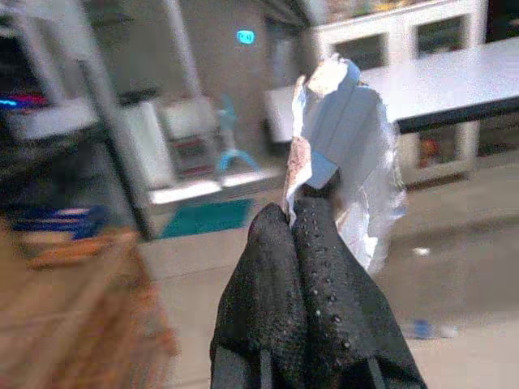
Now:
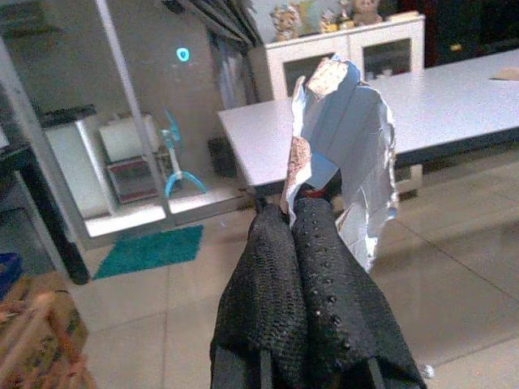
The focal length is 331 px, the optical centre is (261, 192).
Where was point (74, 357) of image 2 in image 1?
[145, 290]
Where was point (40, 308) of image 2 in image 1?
[122, 246]
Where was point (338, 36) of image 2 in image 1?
[389, 15]
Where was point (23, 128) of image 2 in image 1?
[104, 108]
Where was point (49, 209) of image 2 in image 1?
[124, 177]
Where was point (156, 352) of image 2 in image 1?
[208, 300]
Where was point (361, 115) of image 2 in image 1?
moved
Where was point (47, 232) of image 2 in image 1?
[121, 197]
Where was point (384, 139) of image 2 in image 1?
moved
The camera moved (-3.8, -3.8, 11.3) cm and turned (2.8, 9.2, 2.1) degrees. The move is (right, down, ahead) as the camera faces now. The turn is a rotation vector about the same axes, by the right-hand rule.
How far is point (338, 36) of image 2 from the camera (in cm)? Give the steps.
Same point in image 1: (389, 15)
Lens distortion: small
Corrected for the turn = (389, 15) rotated by (-2.8, -9.2, -2.1) degrees = (323, 39)
Parallax in x = 323 - 338 = -15 px
Pixels from centre = 323 - 261 = 62 px
Depth = (focal length × move right - pixels from centre × move ahead) / parallax = (331 × (-3.8) - 62 × 11.3) / (-15) = (-1257.8 - 700.6) / (-15) = -1958.4 / (-15) = 130.6 cm
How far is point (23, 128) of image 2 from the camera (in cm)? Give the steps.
Same point in image 1: (104, 108)
Lens distortion: small
Corrected for the turn = (104, 108) rotated by (-2.8, -9.2, -2.1) degrees = (32, 125)
Parallax in x = 32 - 23 = 9 px, too small to triangulate
Estimated depth ≈ 132.9 cm
